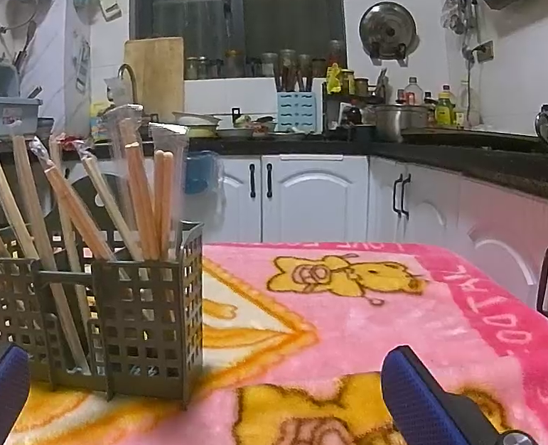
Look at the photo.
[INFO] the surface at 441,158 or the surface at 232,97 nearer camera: surface at 441,158
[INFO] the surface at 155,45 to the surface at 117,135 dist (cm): 210.9
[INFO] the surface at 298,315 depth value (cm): 46.0
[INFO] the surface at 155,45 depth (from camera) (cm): 208.2
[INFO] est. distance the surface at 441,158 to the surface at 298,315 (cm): 58.7
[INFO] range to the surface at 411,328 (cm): 42.4
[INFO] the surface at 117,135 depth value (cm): 23.3
